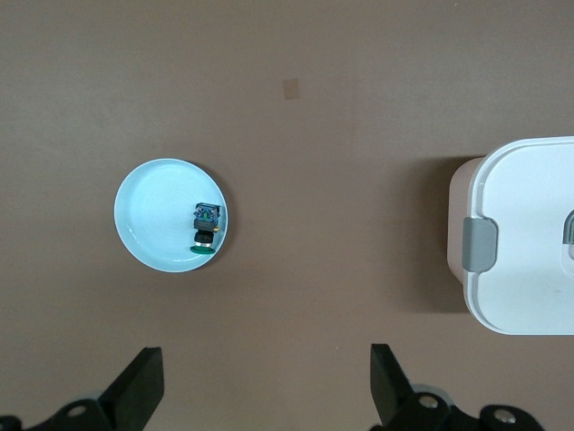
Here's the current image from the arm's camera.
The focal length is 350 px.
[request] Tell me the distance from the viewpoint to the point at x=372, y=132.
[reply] Depth: 54.0 centimetres.
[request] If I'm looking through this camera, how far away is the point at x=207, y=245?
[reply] I'd say 55.4 centimetres.
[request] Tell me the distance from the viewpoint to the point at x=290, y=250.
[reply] About 57.9 centimetres.
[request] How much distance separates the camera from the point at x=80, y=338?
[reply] I'd estimate 63.0 centimetres.
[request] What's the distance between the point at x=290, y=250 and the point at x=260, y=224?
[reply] Somewhere around 6.5 centimetres.
